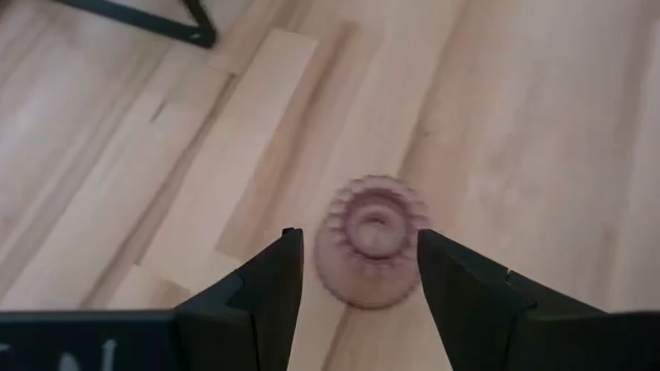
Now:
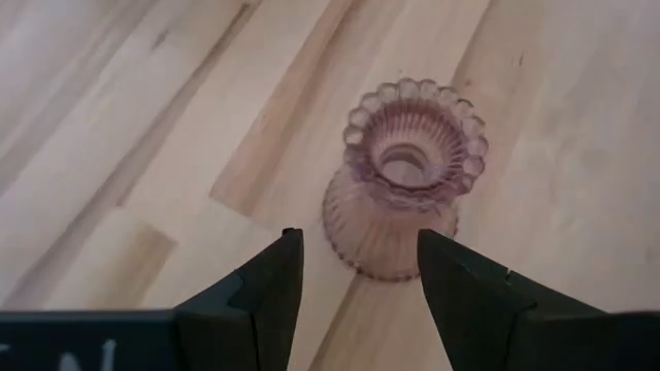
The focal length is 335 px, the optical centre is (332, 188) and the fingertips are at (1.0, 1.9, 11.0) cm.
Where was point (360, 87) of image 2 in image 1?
[336, 144]
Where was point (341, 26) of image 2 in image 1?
[317, 90]
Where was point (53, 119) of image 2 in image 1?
[72, 185]
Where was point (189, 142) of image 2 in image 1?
[193, 203]
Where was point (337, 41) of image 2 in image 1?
[315, 102]
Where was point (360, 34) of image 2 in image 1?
[333, 97]
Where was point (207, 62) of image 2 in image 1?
[204, 127]
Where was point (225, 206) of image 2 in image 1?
[230, 258]
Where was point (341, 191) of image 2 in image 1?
[328, 237]
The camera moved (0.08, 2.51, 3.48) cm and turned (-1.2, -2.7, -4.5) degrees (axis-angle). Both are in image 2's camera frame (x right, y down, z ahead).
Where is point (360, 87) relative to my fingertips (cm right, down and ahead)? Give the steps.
Match in image 1: (336, 144)
Lens distortion: small
Without the rotation = (336, 144) rotated by (1.2, 2.7, 4.5) degrees = (356, 138)
Parallax in y = 138 − 87 = 51 px
Pixels from centre = 138 − 188 = -50 px
Depth = (focal length × move down − pixels from centre × move ahead) ÷ parallax = (335 × 2.51 − (-50) × 3.48) ÷ 51 = (840.85 − (-174)) ÷ 51 = 1014.85 ÷ 51 = 19.9 cm
Right of the camera = (x − centre x) × depth ÷ focal length = (360 − 332) × 19.9 ÷ 335 = 1.7 cm
Down from the camera = (y − centre y) × depth ÷ focal length = (87 − 188) × 19.9 ÷ 335 = -6.0 cm
Offset = (right, down, depth) − fingertips = (1.7, -6.0, 19.9) − (1.0, 1.9, 11.0) = (0.7, -7.9, 8.9) cm
If I closed now, would that point be between the fingertips? no
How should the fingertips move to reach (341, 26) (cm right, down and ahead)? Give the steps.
Match in image 1: (317, 90)
Lens distortion: small
Without the rotation = (317, 90) rotated by (1.2, 2.7, 4.5) degrees = (341, 82)
Parallax in y = 82 − 26 = 56 px
Pixels from centre = 82 − 188 = -106 px
Depth = (focal length × move down − pixels from centre × move ahead) ÷ parallax = (335 × 2.51 − (-106) × 3.48) ÷ 56 = (840.85 − (-368.88)) ÷ 56 = 1209.73 ÷ 56 = 21.6 cm
Right of the camera ≈ 0.6 cm
Down from the camera ≈ -10.6 cm
Offset = (right, down, depth) − fingertips = (0.6, -10.6, 21.6) − (1.0, 1.9, 11.0) = (-0.4, -12.5, 10.6) cm
If I closed now, would that point be between the fingertips? no
